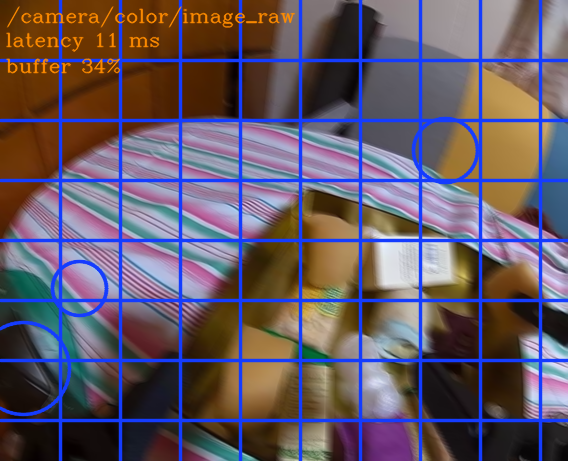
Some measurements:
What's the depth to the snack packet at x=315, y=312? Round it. Roughly 22 cm.
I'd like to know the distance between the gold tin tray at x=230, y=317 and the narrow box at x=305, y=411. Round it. Roughly 10 cm.
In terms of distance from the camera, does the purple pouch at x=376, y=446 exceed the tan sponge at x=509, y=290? No.
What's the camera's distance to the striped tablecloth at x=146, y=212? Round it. Roughly 33 cm.
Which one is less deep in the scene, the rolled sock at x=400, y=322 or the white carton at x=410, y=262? The rolled sock.
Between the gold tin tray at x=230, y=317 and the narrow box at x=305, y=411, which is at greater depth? The gold tin tray.
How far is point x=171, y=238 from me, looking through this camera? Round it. Roughly 30 cm.
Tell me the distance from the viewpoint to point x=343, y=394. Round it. Roughly 16 cm.
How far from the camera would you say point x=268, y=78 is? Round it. Roughly 122 cm.
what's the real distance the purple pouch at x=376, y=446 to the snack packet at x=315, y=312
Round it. Roughly 12 cm.
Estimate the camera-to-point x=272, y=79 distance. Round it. Roughly 127 cm.
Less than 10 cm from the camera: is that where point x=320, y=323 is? No.
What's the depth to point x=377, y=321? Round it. Roughly 21 cm.
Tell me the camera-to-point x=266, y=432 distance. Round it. Roughly 14 cm.
